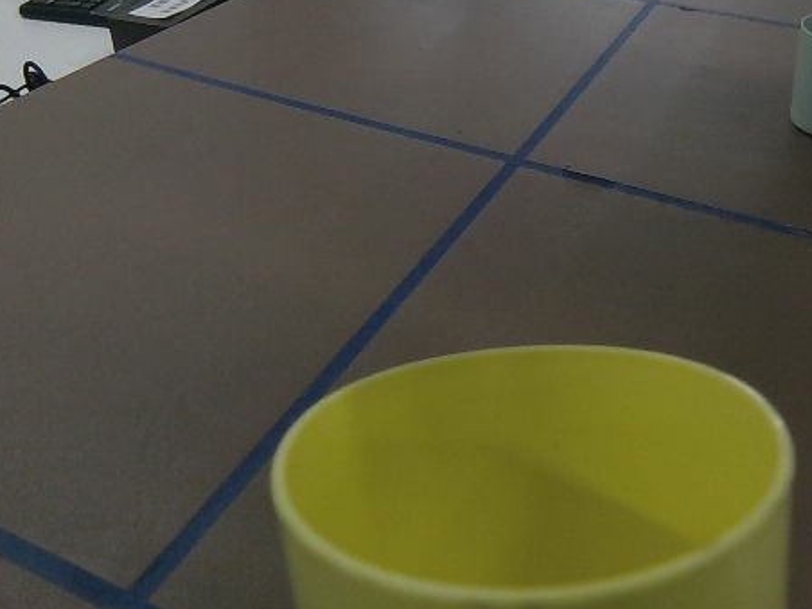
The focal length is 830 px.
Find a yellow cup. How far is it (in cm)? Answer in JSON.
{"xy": [525, 491], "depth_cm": 15.8}
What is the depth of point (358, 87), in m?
0.718
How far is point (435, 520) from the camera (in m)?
0.153
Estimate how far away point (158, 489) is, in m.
0.370
